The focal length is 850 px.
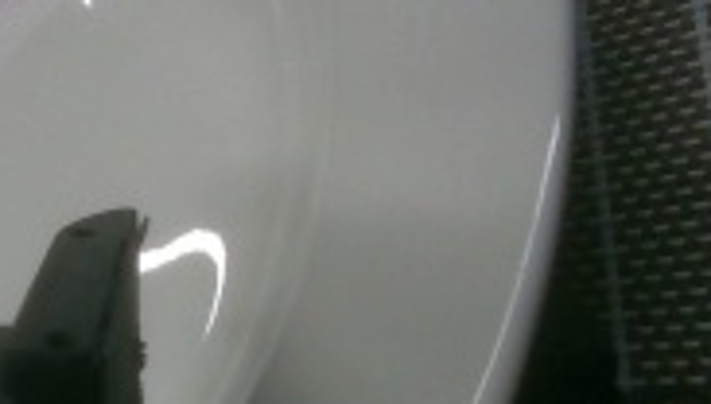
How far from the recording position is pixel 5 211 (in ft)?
0.543

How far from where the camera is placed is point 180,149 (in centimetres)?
14.0

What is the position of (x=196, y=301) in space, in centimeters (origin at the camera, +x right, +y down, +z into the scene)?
(-2.4, 1.5, 12.4)

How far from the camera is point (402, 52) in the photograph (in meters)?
0.081

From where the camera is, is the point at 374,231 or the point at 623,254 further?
the point at 623,254

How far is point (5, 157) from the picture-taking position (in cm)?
16.9

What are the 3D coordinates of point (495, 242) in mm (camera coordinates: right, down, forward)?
(11, 3, 74)

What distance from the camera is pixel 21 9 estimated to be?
175mm

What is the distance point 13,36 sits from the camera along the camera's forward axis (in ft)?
0.575

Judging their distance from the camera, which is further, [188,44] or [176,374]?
[188,44]

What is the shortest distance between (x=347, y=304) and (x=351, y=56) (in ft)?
0.080

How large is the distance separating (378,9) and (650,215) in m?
0.052

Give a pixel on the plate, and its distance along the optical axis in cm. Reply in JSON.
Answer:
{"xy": [153, 44], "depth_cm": 15.3}

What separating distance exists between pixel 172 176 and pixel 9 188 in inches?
1.94

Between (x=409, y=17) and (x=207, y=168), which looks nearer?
(x=409, y=17)

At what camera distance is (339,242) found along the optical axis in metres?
0.081

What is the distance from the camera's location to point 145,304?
13.4 cm
